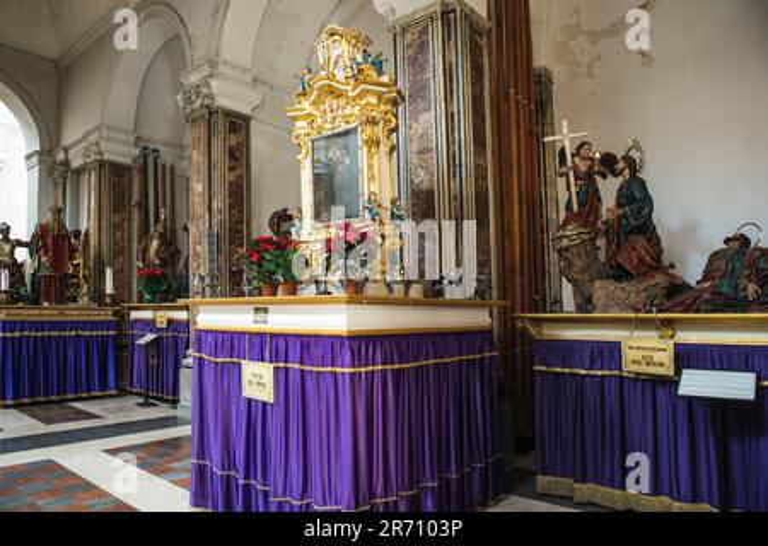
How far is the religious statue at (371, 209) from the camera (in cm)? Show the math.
Opposite edges: (373, 191), (373, 222)
True size ≈ 26.4 cm
Size in the image = 222 - 191 = 31 px
Focal length ≈ 570 px
Distance from the camera = focal length * true size / size in the image = 570 * 26.4 / 31 = 485.4 cm
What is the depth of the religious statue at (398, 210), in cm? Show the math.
Opposite edges: (397, 197), (397, 221)
True size ≈ 20.9 cm
Size in the image = 221 - 197 = 24 px
Distance from the camera = focal length * true size / size in the image = 570 * 20.9 / 24 = 496.4 cm
